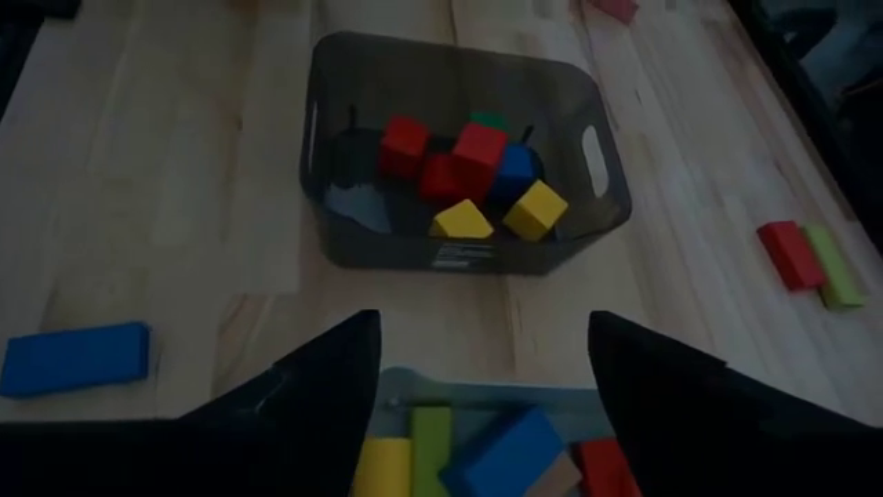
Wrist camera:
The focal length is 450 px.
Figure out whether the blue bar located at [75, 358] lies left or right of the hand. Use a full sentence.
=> To line up with the blue bar located at [75, 358], the gripper must shift left.
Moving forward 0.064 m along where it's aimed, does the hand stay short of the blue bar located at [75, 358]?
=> Yep.
